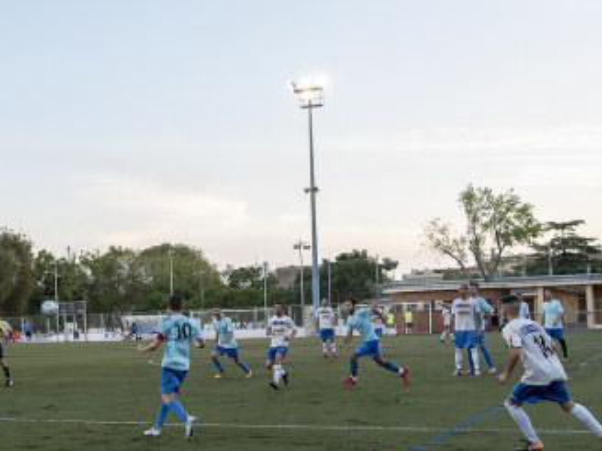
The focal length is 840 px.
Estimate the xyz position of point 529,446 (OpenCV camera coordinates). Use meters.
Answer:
(2.46, 2.41, 9.21)

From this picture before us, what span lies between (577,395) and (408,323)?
124 feet

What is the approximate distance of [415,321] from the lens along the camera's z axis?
5881cm

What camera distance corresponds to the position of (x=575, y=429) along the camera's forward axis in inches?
420

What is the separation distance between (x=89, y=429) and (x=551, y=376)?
6.42 meters

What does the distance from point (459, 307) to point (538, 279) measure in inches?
1869

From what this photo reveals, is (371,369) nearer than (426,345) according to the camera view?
Yes

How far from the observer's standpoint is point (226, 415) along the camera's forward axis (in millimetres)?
13334

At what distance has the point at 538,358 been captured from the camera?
9074mm

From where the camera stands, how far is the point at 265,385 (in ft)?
61.3

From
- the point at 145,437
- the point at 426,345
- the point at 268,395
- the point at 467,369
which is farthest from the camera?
the point at 426,345

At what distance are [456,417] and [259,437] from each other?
10.4 feet

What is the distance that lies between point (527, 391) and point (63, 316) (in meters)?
59.5

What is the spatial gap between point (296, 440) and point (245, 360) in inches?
745

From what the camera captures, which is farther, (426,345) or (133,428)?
(426,345)

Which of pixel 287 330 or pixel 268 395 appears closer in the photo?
pixel 268 395

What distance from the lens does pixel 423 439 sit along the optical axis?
1025 cm

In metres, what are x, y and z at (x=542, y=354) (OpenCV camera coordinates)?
(2.53, 1.38, 9.08)

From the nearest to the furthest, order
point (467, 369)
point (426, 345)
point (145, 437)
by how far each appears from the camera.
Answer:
point (145, 437), point (467, 369), point (426, 345)

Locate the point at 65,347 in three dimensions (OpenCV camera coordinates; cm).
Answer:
(-1402, 727, 4866)

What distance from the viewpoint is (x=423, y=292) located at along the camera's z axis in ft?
209

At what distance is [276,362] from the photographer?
18169mm

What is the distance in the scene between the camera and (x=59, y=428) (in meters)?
12.0
